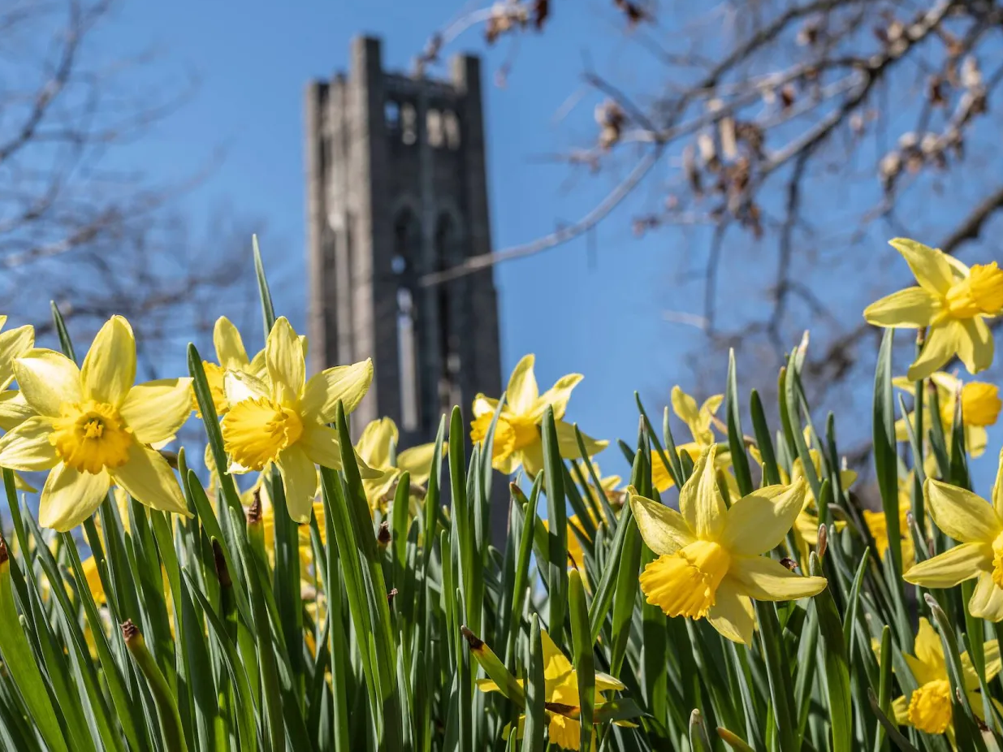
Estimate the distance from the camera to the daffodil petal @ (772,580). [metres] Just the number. 0.634
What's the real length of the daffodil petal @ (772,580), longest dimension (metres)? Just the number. 0.038
